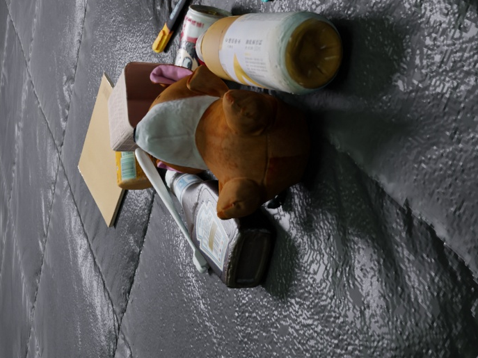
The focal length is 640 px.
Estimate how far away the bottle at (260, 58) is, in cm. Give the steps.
Opposite edges: (196, 50), (343, 50)
Real span parallel to the image plane ≈ 13.6 cm
Apparent span = 343 - 196 = 147 px
Depth = focal length * real span / apparent span = 640 * 13.6 / 147 = 59.2 cm
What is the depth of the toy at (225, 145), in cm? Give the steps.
Opposite edges: (148, 110), (301, 179)
Real span parallel to the image plane ≈ 15.8 cm
Apparent span = sqrt((301 - 148)^2 + (179 - 110)^2) = 168 px
Depth = focal length * real span / apparent span = 640 * 15.8 / 168 = 60.2 cm
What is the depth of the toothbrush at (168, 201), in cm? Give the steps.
Opposite edges: (138, 148), (206, 272)
Real span parallel to the image plane ≈ 17.1 cm
Apparent span = sqrt((206 - 138)^2 + (272 - 148)^2) = 141 px
Depth = focal length * real span / apparent span = 640 * 17.1 / 141 = 77.6 cm
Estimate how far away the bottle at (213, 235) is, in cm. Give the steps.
Opposite edges: (173, 171), (246, 288)
Real span parallel to the image plane ≈ 14.9 cm
Apparent span = sqrt((246 - 173)^2 + (288 - 171)^2) = 138 px
Depth = focal length * real span / apparent span = 640 * 14.9 / 138 = 69.1 cm
